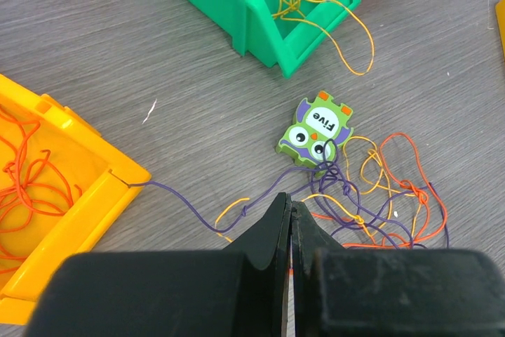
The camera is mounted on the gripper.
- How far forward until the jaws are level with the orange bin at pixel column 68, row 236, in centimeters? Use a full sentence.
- The axial distance from the jaws to the orange bin at pixel column 68, row 236 is 1.0 centimeters.
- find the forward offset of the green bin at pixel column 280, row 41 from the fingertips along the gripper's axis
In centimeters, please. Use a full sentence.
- The gripper's remaining advance to be level with the green bin at pixel column 280, row 41 is 15.3 centimeters.
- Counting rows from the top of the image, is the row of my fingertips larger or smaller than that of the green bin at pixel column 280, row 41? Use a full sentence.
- The row number is larger for the fingertips.
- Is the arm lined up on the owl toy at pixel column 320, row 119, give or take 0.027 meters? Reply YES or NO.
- NO
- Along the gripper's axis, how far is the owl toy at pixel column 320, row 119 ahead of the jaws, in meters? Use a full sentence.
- Along the gripper's pointing direction, the owl toy at pixel column 320, row 119 lies ahead of the fingertips by 0.127 meters.
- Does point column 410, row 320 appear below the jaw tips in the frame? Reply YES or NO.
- YES.
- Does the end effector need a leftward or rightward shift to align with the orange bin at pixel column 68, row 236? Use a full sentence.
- In the photo, the orange bin at pixel column 68, row 236 is found to the left of the gripper.
